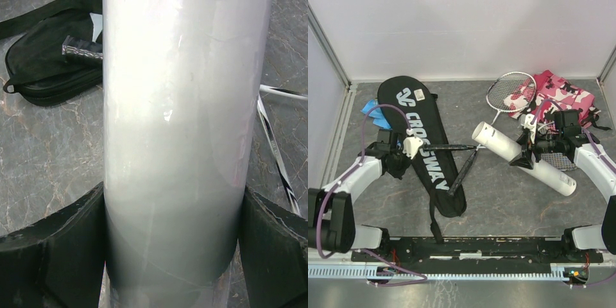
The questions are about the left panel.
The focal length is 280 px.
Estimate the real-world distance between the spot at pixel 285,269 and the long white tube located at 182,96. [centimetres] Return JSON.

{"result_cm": 5.9}

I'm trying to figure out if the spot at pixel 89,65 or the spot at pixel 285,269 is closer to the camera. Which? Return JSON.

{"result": "spot at pixel 285,269"}

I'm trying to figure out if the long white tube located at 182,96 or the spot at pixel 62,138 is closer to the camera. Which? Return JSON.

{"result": "long white tube located at 182,96"}

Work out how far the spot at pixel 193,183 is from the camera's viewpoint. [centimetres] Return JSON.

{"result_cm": 9.6}

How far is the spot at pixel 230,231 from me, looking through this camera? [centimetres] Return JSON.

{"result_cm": 11.1}

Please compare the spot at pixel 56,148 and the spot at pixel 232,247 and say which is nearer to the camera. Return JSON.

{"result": "spot at pixel 232,247"}

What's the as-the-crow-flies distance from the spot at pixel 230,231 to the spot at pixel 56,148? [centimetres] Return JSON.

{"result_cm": 25.8}

